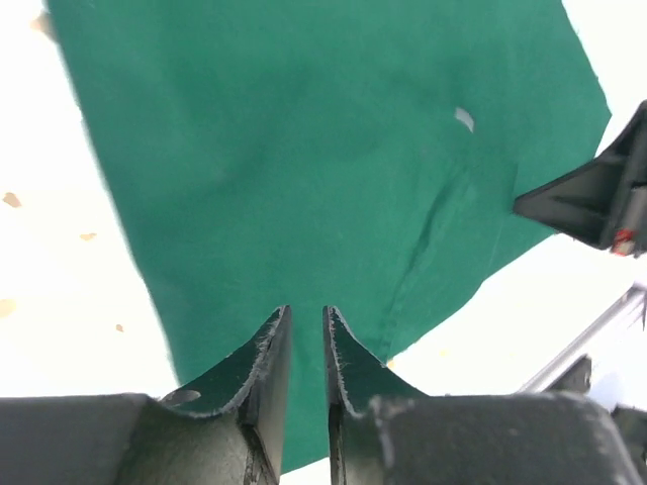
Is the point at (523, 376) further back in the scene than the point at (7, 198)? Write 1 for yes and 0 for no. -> 1
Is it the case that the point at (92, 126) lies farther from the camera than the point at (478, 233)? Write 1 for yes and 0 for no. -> 0
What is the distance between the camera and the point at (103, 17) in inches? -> 7.9 in
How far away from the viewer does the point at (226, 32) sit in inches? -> 9.2 in
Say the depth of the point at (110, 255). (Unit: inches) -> 9.1 in
